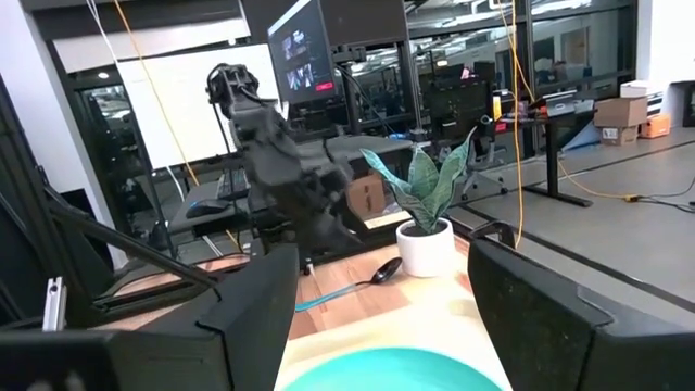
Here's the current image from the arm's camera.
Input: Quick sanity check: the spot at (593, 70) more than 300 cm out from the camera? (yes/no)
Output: Yes.
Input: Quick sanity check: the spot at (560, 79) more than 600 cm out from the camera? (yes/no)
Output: No.
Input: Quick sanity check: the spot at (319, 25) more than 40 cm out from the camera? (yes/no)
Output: Yes.
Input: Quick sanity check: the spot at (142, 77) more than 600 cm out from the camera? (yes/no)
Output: No.
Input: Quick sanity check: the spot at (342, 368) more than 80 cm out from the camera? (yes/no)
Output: No.
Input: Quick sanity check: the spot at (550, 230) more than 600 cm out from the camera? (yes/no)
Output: No.
